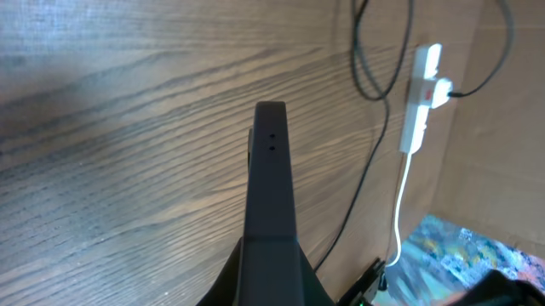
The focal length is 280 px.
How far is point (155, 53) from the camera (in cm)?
18.6
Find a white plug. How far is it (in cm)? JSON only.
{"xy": [430, 89], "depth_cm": 48.2}
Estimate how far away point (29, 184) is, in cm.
15.7
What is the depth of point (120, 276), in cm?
21.1
